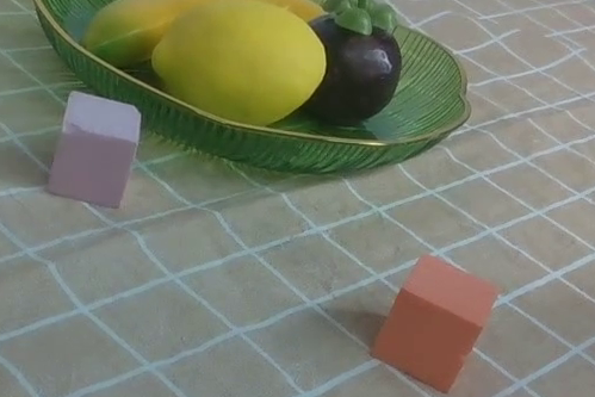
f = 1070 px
Width of the lemon seen at x=236, y=60 greater than 7in?
[A] No
[B] Yes
[A]
Estimate depth: the lemon seen at x=236, y=60.
[A] 20.8in
[B] 11.7in
[A]
